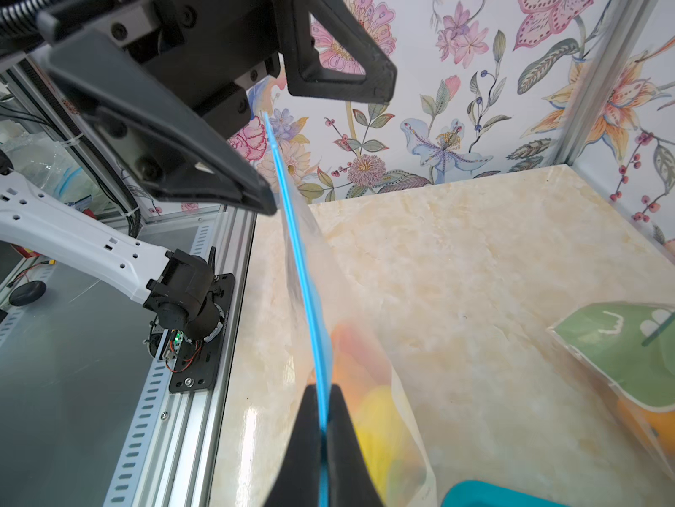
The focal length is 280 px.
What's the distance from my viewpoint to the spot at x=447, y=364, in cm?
Roughly 40.6 centimeters
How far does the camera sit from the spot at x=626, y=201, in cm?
Roughly 54.5 centimeters
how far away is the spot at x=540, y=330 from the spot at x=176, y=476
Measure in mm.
Roughly 528 millimeters
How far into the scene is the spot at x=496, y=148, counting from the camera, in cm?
Roughly 64.9 centimeters
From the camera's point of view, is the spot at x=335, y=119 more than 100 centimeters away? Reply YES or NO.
NO
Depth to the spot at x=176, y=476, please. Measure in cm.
Roughly 37.1 centimeters
